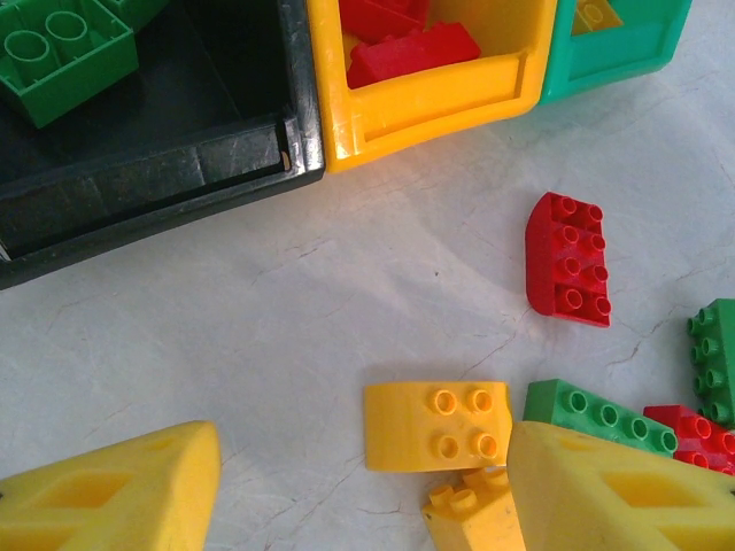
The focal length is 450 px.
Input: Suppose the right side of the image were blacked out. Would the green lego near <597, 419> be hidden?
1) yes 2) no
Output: 1) yes
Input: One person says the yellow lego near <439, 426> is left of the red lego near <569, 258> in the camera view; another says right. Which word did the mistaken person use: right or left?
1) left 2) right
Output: 2) right
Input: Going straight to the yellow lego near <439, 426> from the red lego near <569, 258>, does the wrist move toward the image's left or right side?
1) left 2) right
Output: 1) left
